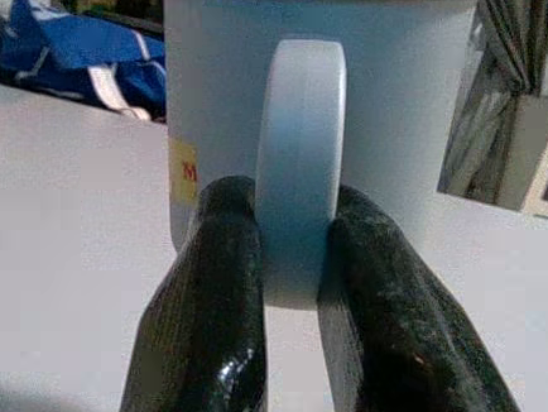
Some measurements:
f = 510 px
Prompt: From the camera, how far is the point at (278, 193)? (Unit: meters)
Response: 0.081 meters

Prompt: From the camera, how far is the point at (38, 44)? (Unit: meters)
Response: 0.819 meters

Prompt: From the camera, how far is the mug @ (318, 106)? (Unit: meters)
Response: 0.083 meters

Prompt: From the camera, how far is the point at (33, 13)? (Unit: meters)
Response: 0.810 meters

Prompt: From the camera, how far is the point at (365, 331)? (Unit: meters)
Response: 0.065 meters

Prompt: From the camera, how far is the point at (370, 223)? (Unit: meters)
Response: 0.081 meters

